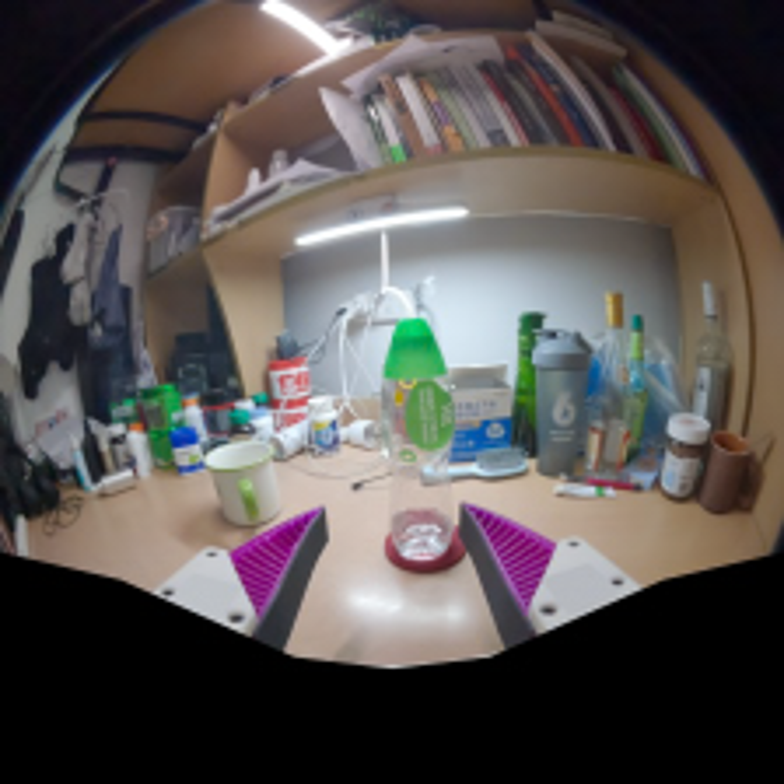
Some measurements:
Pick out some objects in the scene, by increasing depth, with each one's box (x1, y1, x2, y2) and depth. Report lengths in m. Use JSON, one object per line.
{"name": "clear plastic bottle", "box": [382, 318, 455, 560], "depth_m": 0.238}
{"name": "red round coaster", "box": [385, 528, 466, 574], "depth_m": 0.273}
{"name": "white enamel mug", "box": [206, 441, 280, 525], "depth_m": 0.320}
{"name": "green glass bottle", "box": [623, 315, 648, 458], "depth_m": 0.364}
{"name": "gray shaker bottle", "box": [532, 329, 592, 476], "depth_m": 0.369}
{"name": "blue and white box", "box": [448, 364, 514, 462], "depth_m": 0.486}
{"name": "green glass bottle", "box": [511, 312, 546, 455], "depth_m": 0.503}

